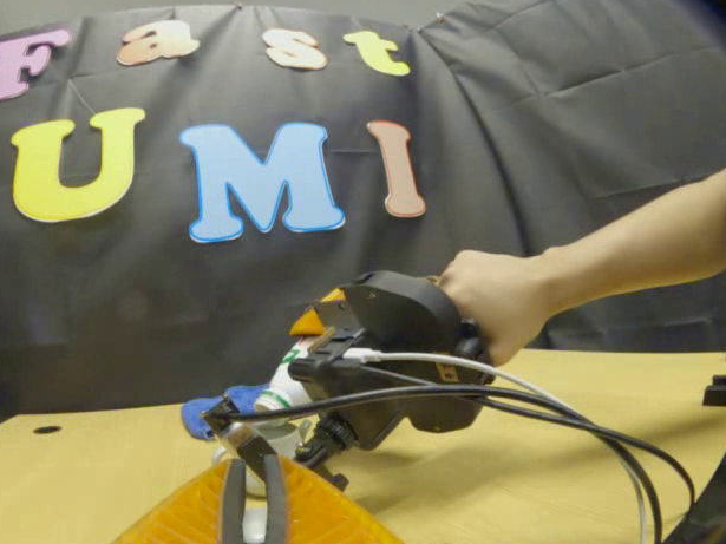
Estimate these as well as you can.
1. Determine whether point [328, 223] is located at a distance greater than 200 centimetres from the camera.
No.
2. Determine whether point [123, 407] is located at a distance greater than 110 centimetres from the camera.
No.
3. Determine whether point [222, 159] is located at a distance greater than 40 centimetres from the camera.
Yes.
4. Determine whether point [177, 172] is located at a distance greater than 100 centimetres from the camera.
No.
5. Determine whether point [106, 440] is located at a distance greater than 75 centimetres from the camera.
No.
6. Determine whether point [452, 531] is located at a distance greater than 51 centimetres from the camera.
No.
